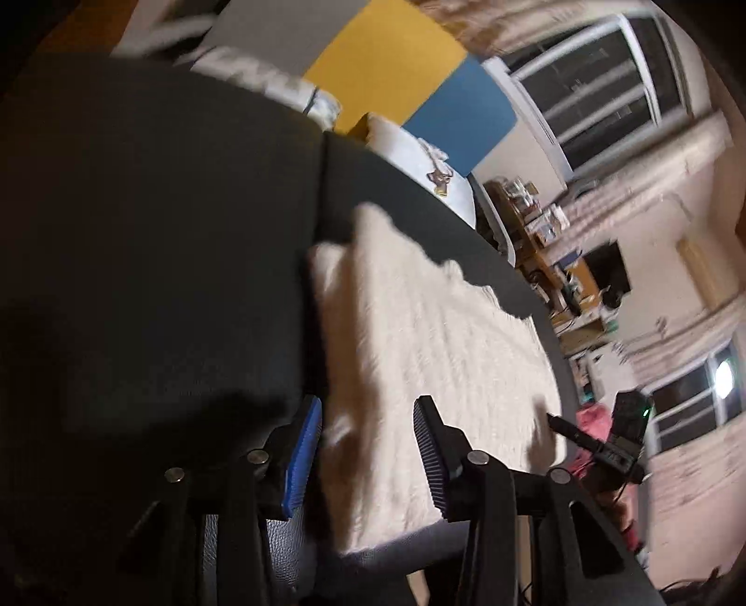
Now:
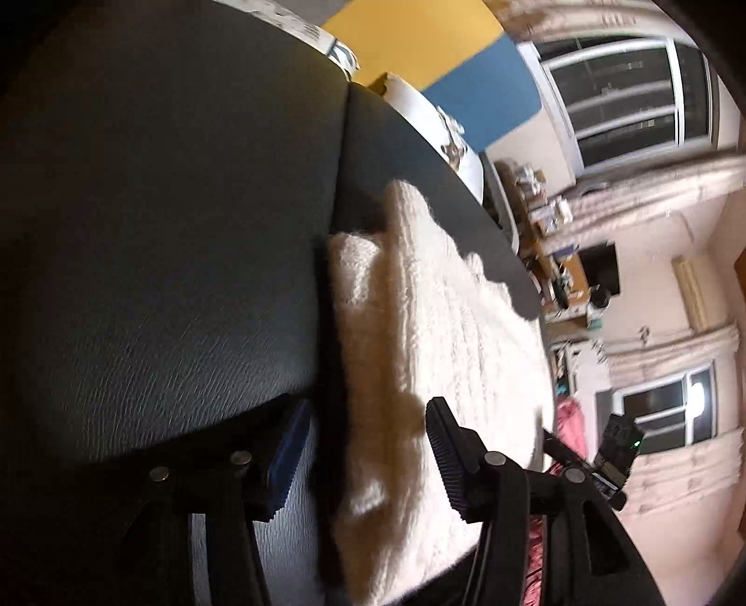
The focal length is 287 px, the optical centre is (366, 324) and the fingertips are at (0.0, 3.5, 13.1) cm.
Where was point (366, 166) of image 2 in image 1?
[344, 200]
